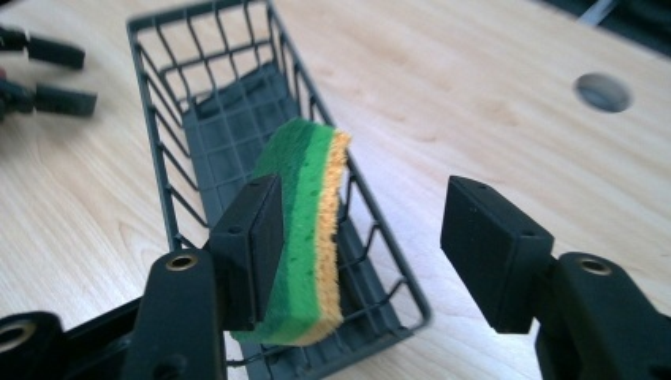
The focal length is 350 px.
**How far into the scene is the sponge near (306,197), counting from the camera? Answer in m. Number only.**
0.147

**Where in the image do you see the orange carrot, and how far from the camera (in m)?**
No orange carrot in view

